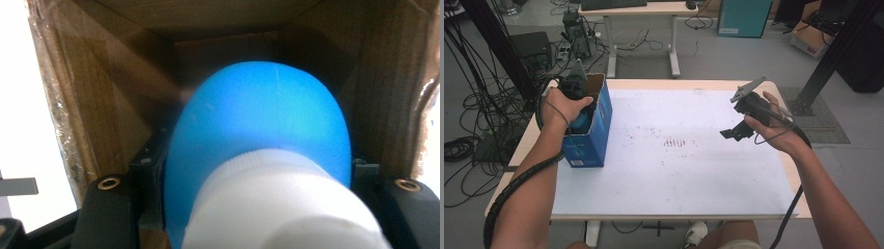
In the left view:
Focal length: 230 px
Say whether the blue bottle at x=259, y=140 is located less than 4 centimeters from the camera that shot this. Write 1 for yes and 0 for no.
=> 0
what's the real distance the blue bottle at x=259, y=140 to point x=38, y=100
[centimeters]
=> 27 centimeters or so.
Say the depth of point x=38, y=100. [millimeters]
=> The depth is 238 millimeters.
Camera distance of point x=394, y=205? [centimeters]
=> The camera is 6 centimeters from point x=394, y=205.
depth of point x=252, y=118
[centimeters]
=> Estimated at 7 centimeters.
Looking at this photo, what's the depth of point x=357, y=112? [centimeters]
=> The depth is 8 centimeters.
